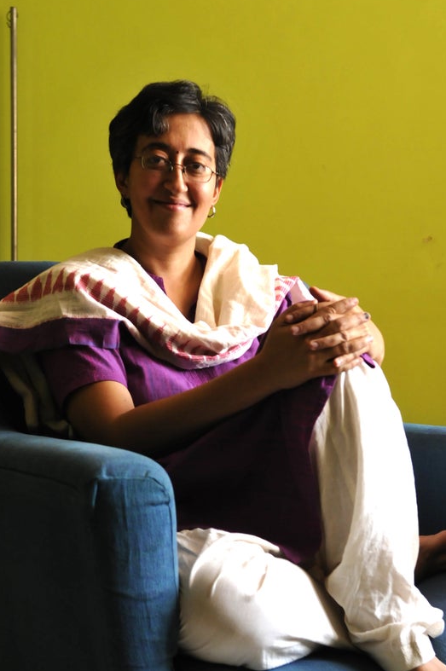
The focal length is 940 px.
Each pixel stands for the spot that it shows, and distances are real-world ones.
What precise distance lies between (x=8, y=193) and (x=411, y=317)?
4.57ft

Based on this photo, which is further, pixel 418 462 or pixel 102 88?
pixel 102 88

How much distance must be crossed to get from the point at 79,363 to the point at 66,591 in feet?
1.38

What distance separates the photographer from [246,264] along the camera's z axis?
5.81 feet

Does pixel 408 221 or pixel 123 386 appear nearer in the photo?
pixel 123 386

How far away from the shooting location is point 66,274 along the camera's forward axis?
1.56 metres

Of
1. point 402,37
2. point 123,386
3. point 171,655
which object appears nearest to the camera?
point 171,655

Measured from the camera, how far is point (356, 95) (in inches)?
119

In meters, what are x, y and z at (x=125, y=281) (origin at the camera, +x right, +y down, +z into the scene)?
(-0.17, -0.09, 1.62)

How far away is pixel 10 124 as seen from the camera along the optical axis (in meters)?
3.15

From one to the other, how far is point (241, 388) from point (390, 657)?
42cm

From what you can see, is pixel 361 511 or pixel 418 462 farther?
pixel 418 462

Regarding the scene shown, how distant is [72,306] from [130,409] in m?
0.20

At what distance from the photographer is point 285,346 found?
134cm

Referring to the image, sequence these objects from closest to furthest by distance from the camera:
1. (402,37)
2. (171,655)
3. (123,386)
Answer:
(171,655)
(123,386)
(402,37)

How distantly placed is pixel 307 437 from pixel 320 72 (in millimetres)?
1980

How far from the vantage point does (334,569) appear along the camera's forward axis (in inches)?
51.0

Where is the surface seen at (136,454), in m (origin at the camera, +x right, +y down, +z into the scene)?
(-0.10, 0.14, 1.13)

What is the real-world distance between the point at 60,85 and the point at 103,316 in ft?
5.98

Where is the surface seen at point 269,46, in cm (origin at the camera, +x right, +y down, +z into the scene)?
(15, -92, 304)

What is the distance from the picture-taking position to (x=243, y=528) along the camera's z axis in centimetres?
138

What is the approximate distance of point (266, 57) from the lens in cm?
304

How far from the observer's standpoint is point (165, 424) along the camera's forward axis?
4.61 ft
